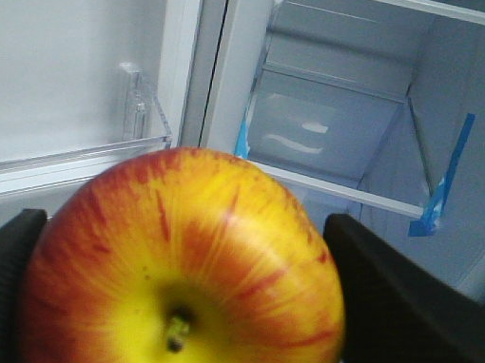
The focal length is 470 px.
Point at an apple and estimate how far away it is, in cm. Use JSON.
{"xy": [182, 262], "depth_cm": 8.8}
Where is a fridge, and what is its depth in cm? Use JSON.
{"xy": [48, 62], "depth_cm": 33.4}
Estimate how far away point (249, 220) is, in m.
0.090
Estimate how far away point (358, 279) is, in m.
0.098
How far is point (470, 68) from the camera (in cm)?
84.1
